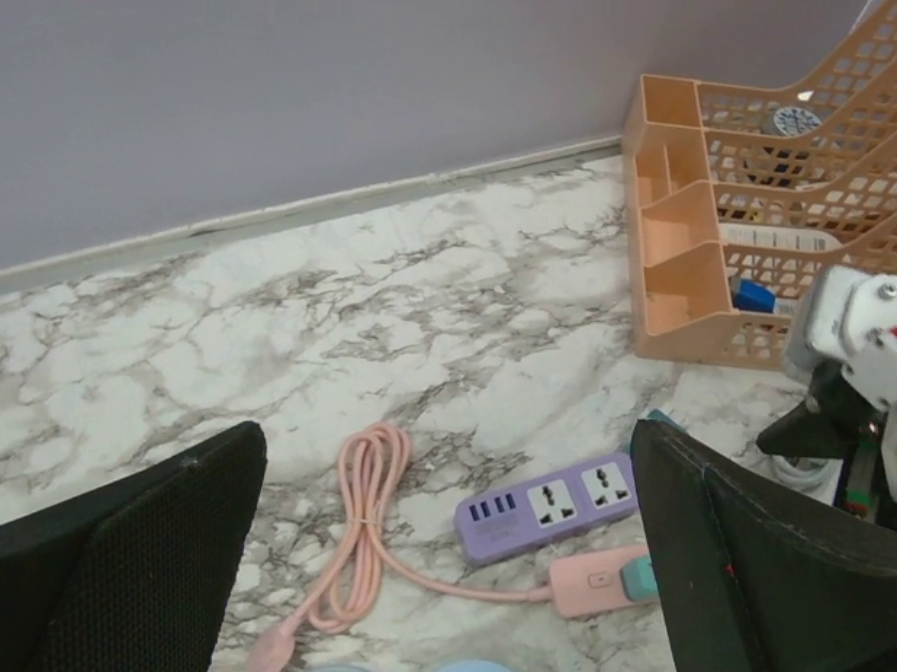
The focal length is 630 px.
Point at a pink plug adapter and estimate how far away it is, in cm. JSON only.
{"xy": [587, 581], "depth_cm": 48.9}
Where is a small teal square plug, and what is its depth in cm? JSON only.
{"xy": [633, 574], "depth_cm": 45.9}
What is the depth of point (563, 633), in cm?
49.4
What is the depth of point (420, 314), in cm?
63.4
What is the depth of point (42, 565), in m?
0.071
